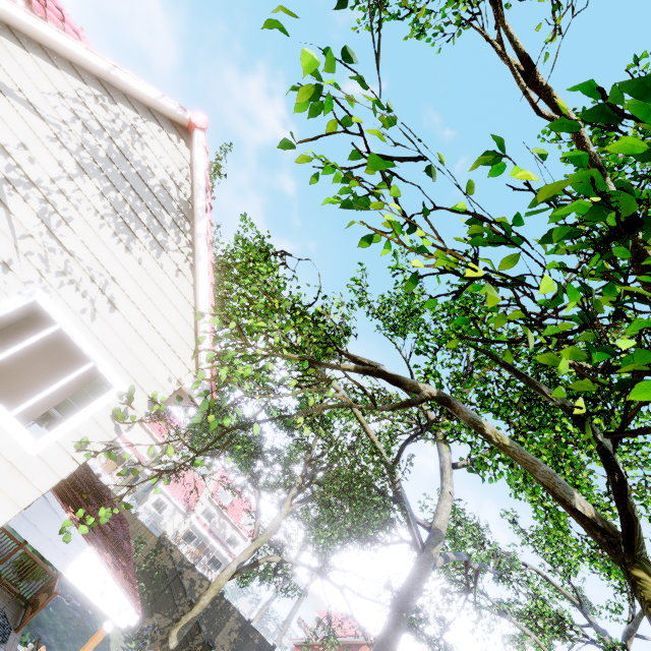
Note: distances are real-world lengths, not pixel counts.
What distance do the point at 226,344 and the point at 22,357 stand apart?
163 inches

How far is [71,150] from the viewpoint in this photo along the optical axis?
548cm

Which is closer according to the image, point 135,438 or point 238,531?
point 135,438

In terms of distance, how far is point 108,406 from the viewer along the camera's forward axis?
510 centimetres

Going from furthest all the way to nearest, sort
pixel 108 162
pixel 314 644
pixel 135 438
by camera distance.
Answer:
1. pixel 135 438
2. pixel 314 644
3. pixel 108 162

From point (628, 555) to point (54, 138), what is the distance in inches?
384

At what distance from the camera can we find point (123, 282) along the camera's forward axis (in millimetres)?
5523

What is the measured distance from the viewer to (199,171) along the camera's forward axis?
637 centimetres

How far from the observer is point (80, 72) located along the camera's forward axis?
579 cm

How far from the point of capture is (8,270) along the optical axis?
477cm

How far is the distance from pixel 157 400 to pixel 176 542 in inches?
1636

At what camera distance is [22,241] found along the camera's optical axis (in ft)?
16.1

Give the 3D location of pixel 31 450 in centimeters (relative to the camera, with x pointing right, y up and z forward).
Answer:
(-409, -173, 452)

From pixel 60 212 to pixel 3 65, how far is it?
2485mm

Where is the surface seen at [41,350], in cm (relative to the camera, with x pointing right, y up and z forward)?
(-620, -54, 710)

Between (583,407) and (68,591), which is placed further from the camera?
(68,591)

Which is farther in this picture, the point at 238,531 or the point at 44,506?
the point at 238,531

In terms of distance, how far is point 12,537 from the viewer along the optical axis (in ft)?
30.6

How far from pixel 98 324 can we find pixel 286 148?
4.42 metres

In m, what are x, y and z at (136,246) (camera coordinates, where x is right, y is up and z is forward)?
(-3.33, 1.39, 5.75)

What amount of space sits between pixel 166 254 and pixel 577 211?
6.19 metres

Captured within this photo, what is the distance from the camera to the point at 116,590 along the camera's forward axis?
20.5ft

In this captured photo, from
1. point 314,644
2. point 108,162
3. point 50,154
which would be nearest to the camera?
point 50,154
